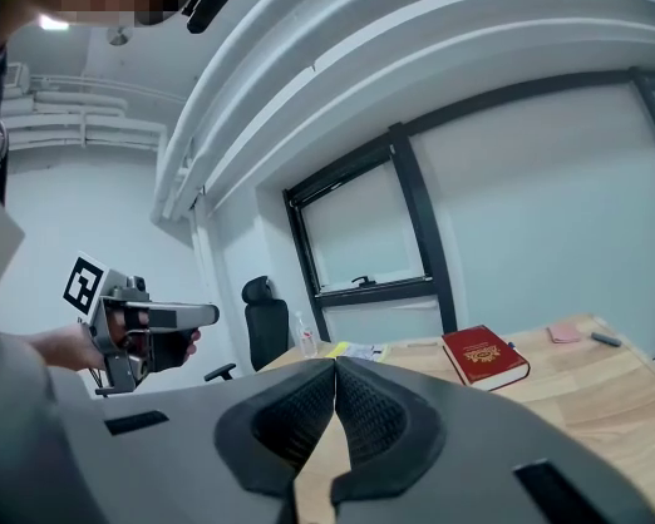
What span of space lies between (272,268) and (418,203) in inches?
38.61

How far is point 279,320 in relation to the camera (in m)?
1.146

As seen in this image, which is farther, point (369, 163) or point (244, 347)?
point (244, 347)

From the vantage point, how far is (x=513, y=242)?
0.715 metres

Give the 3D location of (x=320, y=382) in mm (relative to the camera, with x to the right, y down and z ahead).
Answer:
(-4, 61, 86)

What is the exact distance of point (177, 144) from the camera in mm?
791

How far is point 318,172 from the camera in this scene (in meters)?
1.275

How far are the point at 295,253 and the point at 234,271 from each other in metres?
0.635

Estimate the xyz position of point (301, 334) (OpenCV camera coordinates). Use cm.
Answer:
(-12.3, 33.9, 85.5)

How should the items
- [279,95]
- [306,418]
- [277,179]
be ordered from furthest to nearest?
[277,179], [279,95], [306,418]

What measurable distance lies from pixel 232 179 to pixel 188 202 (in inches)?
17.85

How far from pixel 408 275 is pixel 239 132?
4.242ft

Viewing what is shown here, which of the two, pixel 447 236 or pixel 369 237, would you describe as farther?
pixel 369 237

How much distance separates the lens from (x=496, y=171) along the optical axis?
2.331 ft

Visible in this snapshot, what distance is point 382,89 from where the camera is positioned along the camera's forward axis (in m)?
0.668

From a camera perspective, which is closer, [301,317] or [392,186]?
[301,317]

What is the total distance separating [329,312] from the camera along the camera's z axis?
147.3cm

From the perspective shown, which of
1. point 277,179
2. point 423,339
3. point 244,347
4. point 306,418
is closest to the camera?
point 306,418

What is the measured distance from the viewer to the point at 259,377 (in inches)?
2.97

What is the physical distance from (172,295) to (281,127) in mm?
1697

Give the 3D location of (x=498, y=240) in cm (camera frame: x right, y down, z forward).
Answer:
(88.1, -11.5, 76.2)

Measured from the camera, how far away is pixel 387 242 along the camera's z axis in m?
1.130

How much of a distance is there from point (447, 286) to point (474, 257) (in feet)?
0.749
